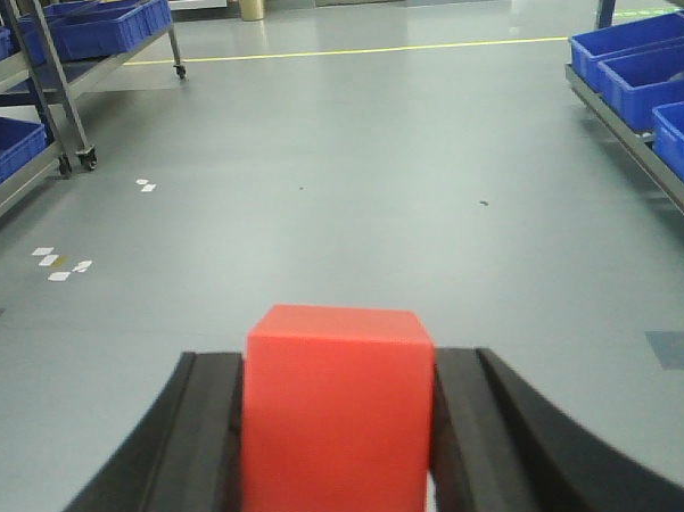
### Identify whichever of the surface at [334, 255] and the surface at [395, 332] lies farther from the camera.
the surface at [334, 255]

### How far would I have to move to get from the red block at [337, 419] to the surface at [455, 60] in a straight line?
139 in

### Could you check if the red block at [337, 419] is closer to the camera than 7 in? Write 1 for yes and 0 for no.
1

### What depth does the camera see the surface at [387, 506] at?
4 in

